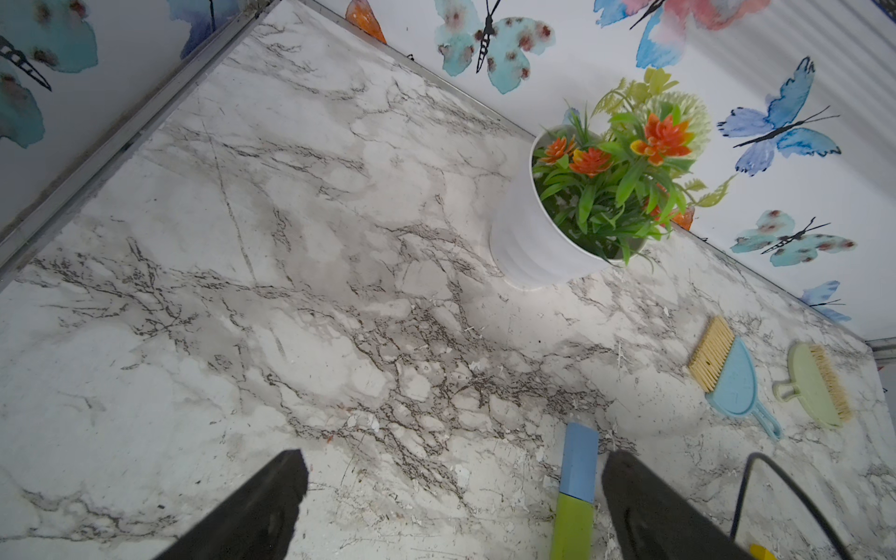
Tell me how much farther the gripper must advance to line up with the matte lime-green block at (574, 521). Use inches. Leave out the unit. 3.9
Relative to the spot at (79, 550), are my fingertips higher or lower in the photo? higher
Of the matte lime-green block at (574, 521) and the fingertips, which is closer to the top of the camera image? the fingertips
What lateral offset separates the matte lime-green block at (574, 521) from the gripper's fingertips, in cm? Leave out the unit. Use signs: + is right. +10.9
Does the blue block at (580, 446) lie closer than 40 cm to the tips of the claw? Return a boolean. true
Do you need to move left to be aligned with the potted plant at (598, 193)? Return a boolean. false
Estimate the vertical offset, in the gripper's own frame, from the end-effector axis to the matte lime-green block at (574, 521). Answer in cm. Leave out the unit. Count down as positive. +21.6
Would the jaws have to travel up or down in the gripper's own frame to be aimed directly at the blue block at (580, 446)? down
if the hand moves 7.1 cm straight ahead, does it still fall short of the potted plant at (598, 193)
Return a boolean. true
